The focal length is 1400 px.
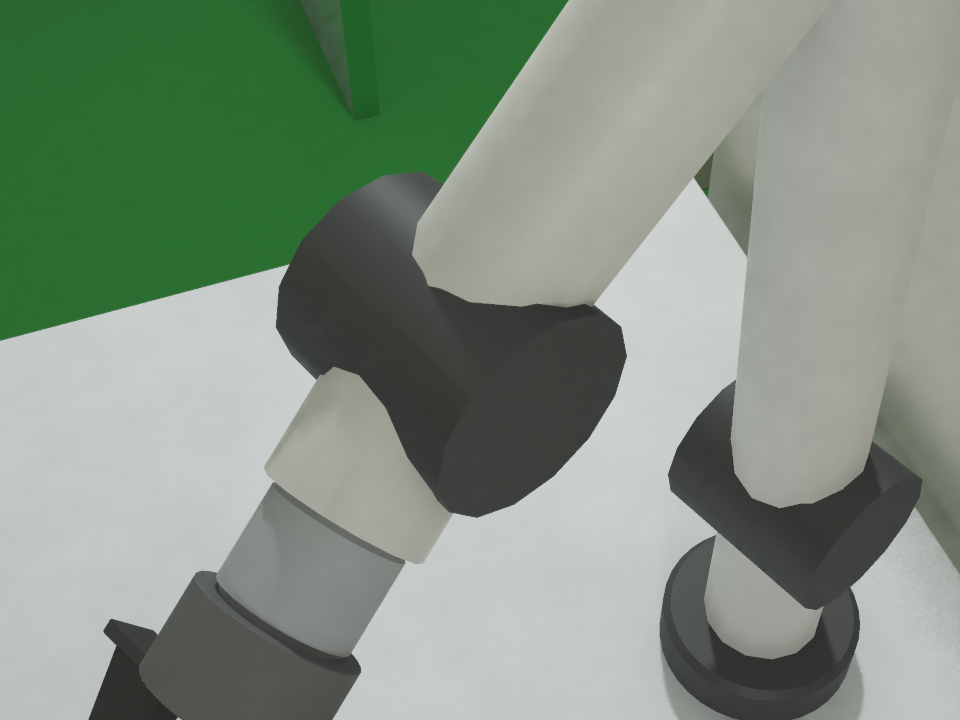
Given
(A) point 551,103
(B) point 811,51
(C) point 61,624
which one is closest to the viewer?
(A) point 551,103

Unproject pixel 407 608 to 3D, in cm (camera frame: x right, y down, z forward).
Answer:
(-4.3, 14.7, 82.4)

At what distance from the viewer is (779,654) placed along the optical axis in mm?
756

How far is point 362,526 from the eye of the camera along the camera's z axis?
450mm

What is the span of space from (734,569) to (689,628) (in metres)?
0.073

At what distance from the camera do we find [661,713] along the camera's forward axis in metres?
0.777

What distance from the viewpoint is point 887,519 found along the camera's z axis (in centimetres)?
66.8

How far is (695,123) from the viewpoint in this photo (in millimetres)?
407

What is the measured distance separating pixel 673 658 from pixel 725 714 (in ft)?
0.134

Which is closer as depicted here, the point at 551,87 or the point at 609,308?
the point at 551,87

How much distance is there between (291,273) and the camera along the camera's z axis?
473 millimetres

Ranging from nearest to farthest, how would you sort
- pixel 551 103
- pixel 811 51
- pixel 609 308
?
1. pixel 551 103
2. pixel 811 51
3. pixel 609 308

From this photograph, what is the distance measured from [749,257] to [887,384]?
16.00 inches

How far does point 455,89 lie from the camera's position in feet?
8.081

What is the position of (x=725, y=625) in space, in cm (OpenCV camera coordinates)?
(13.2, 14.3, 75.3)

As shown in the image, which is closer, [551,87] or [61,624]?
[551,87]

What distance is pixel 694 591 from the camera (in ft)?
2.582

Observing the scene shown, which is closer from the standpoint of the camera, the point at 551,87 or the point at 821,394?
the point at 551,87

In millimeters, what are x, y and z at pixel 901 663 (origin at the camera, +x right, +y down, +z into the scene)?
(239, 172, 793)

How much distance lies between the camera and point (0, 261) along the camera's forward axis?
221.6cm

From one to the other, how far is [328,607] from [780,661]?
37.8 centimetres

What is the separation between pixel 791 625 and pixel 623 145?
40.2cm

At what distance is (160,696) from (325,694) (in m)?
0.053
